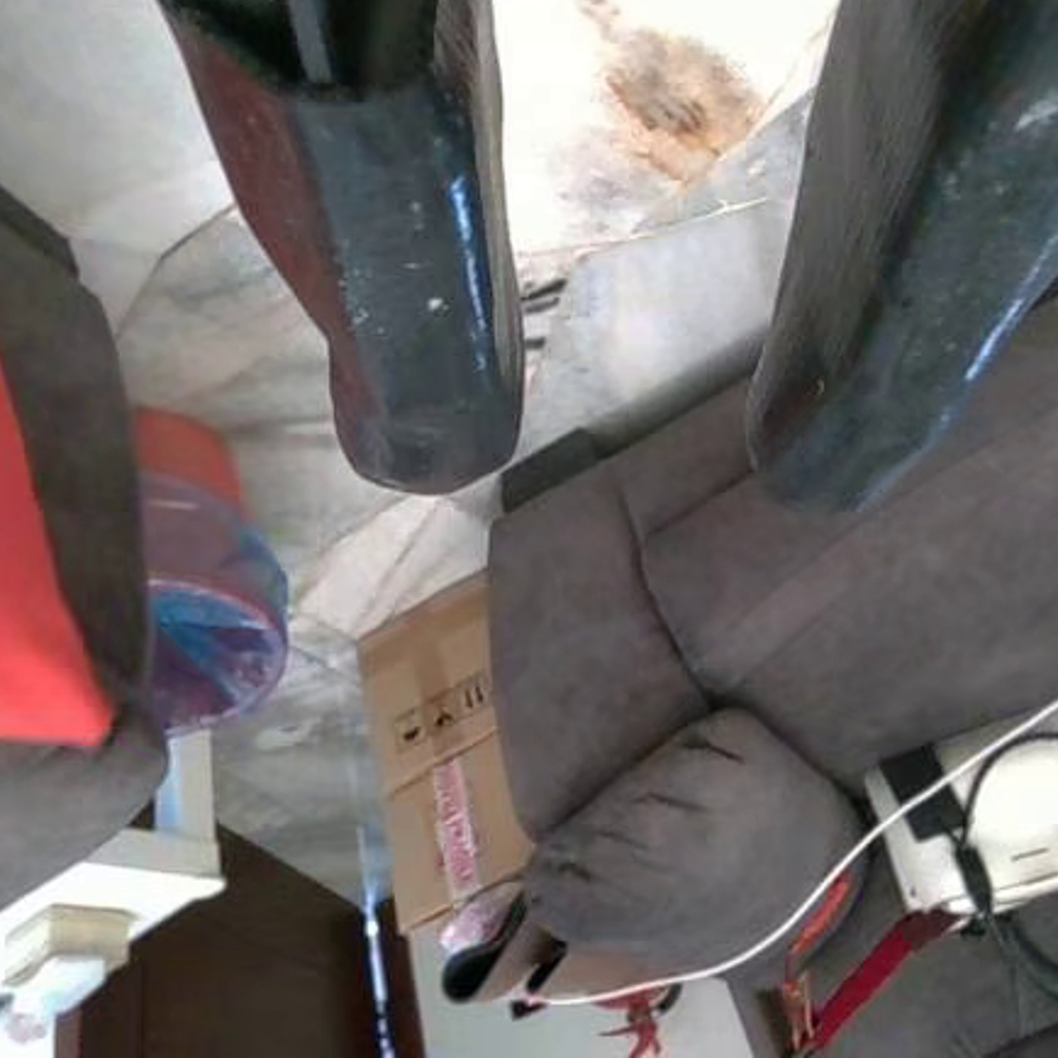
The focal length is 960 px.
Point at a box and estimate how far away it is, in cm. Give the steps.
Position in the image: (457, 837)
Edge pixels: (418, 608), (467, 899)
Apparent size = sqrt((467 - 418)^2 + (899 - 608)^2) = 295 px
True size: about 39.7 cm
Distance from the camera = focal length * true size / apparent size = 960 * 39.7 / 295 = 129.2 cm
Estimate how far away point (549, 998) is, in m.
1.036
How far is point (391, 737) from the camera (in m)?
1.301
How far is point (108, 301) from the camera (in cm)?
91.8
